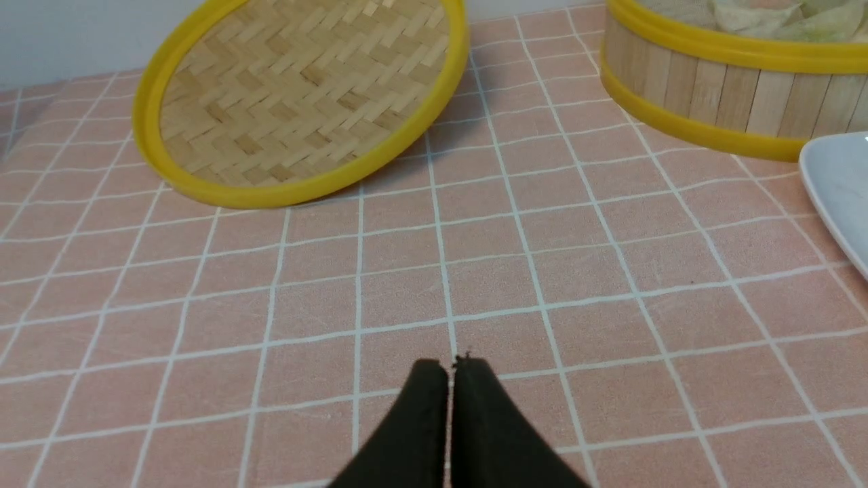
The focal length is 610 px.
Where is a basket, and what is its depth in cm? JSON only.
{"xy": [746, 95], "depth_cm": 36.6}
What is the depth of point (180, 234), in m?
0.384
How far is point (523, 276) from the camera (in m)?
0.327
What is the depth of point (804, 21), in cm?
40.3
